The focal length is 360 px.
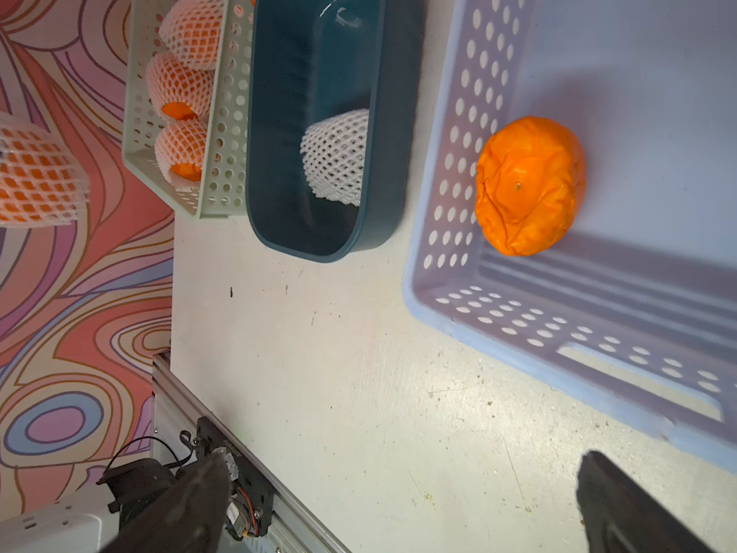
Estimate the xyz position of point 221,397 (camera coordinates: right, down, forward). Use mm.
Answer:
(-219, 170, 585)

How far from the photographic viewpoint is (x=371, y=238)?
30.1cm

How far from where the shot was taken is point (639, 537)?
0.065m

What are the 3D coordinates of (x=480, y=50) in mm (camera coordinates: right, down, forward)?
(67, -126, 207)

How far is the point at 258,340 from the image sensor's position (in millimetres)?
506

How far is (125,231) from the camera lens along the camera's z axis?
68.6 centimetres

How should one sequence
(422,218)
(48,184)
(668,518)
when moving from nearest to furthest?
(668,518) → (422,218) → (48,184)

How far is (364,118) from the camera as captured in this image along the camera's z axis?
0.289 m

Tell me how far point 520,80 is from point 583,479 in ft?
0.791

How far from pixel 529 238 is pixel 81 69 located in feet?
2.328

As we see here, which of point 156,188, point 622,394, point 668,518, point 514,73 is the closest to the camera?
point 668,518

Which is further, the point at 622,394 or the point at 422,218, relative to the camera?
the point at 422,218

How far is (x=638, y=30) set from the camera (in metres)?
0.194

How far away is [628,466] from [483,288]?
140 mm

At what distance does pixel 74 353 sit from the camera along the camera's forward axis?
0.680 m

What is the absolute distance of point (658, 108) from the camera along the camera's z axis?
0.190 metres

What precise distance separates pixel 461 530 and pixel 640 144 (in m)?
0.306

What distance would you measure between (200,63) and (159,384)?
1.831ft

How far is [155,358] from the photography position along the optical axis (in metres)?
0.770

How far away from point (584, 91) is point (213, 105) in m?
0.342

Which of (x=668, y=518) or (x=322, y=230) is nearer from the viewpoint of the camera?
(x=668, y=518)

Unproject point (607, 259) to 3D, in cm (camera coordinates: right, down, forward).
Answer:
(15.2, -1.0, 21.4)

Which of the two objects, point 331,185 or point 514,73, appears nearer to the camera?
point 514,73
